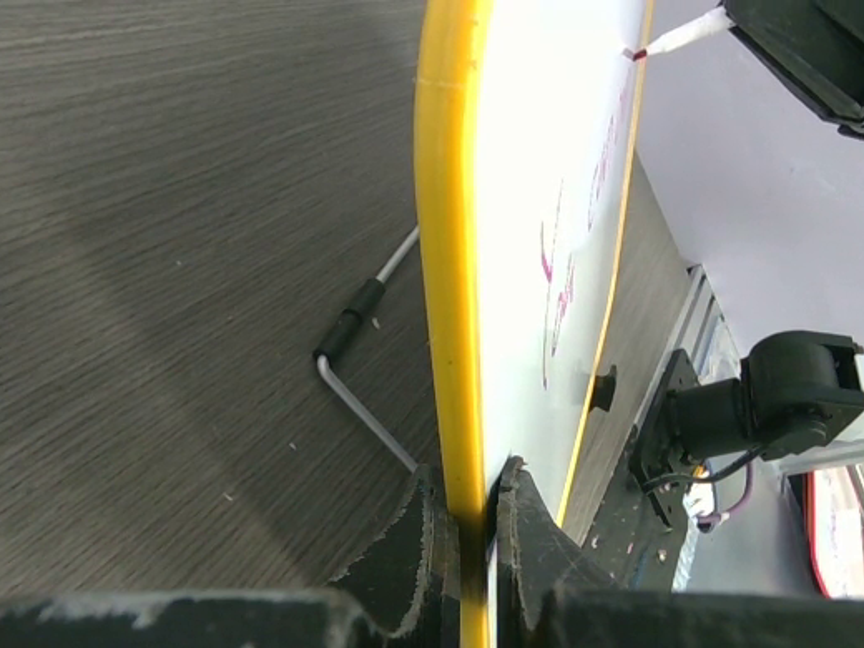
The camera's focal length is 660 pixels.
Prompt: The marker at (710,24) closer than 40 cm to the fingertips? Answer yes or no.
Response: yes

